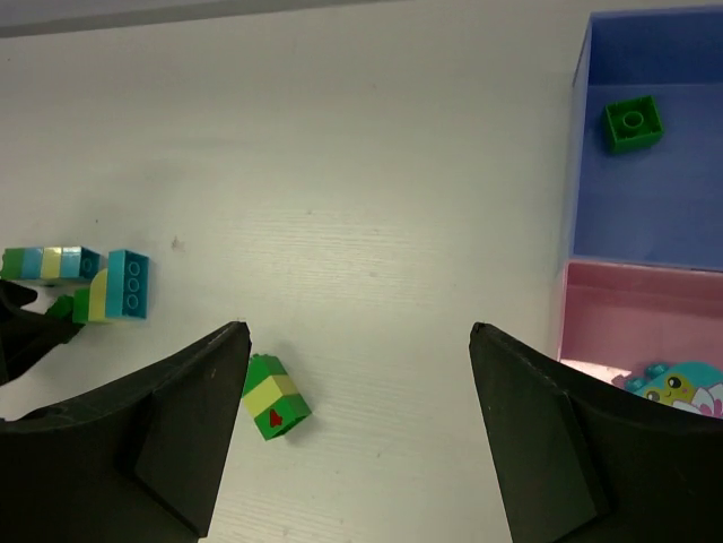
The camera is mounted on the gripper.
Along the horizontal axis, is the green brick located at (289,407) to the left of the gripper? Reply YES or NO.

YES.

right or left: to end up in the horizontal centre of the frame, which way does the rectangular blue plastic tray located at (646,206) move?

Left.

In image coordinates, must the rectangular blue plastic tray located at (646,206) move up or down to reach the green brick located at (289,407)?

Down.

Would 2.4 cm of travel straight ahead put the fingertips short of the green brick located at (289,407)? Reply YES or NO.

YES.

